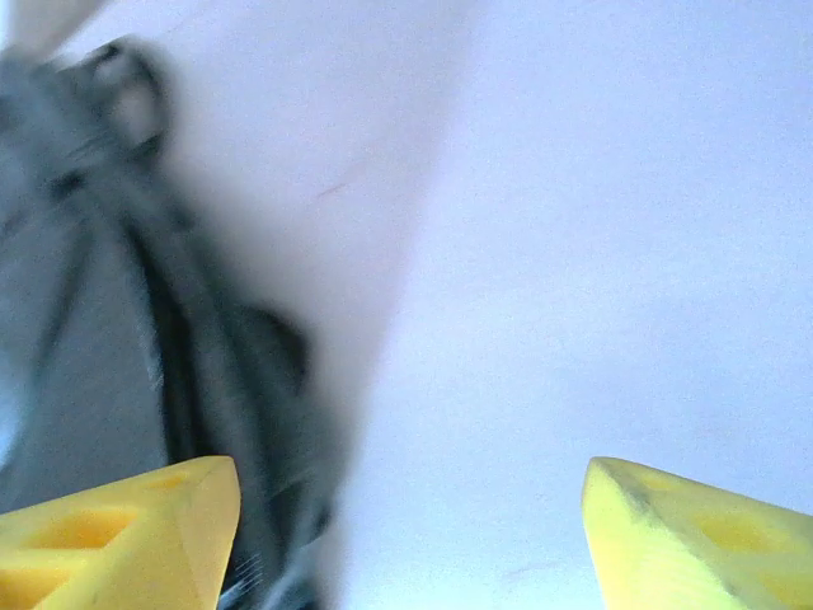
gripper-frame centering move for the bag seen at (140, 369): 16 centimetres left; 9 centimetres down.
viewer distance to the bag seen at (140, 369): 29 centimetres.
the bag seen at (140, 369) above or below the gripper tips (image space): Above.
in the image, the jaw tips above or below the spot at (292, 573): Above.
